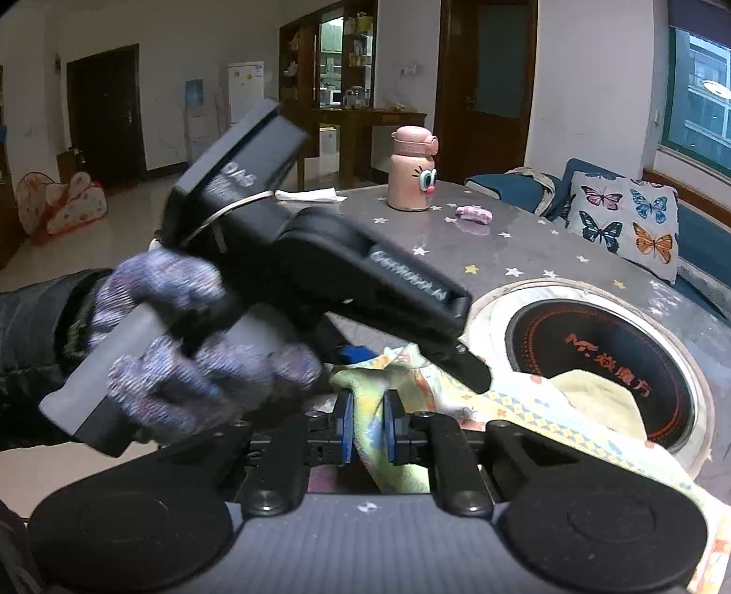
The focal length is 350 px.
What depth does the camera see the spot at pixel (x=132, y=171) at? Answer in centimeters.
Looks like 369.1 cm.
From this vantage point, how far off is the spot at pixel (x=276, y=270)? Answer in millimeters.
It's 143 mm away.
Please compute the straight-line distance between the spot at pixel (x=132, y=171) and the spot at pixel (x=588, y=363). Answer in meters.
Close to 5.092 m.
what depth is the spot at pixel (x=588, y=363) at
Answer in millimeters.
The spot at pixel (x=588, y=363) sits about 289 mm away.
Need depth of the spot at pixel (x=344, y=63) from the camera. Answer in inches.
Roughly 125.6 in from the viewpoint.
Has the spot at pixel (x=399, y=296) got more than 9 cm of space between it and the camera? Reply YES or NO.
YES.
